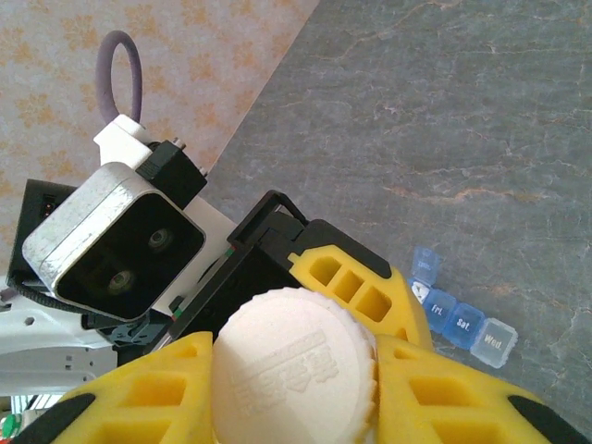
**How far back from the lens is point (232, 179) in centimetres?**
67.3 cm

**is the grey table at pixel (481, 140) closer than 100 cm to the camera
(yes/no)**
yes

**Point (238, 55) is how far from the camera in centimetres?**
71.7 cm

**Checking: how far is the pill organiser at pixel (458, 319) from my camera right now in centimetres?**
35.5 cm

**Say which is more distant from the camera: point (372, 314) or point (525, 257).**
point (525, 257)

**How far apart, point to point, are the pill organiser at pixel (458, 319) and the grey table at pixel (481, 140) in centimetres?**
20.8 cm

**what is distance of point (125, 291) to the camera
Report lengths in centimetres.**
11.8 cm

